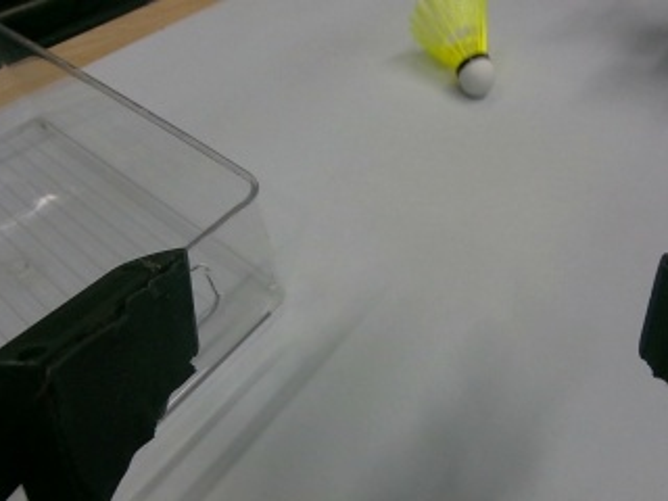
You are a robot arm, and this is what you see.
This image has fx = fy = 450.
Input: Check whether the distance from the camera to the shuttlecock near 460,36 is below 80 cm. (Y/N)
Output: Y.
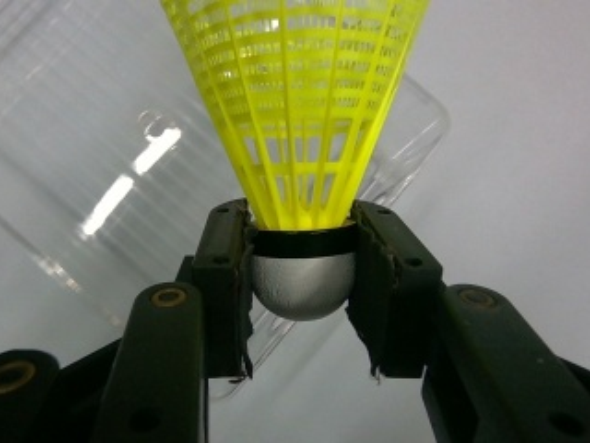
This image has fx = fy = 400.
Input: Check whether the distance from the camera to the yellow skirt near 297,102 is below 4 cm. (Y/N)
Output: N.
